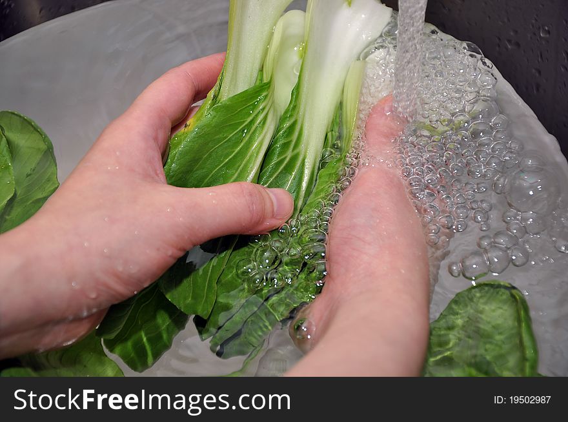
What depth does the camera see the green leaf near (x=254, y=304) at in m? 0.402 metres
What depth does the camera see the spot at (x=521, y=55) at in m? 0.502 metres
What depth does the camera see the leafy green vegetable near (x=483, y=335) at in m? 0.378 metres
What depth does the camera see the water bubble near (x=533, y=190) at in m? 0.447 metres
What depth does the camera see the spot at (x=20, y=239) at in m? 0.341 metres
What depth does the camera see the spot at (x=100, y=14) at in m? 0.575 metres
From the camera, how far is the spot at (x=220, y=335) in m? 0.396 metres
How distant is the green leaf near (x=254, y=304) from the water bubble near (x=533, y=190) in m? 0.172 metres
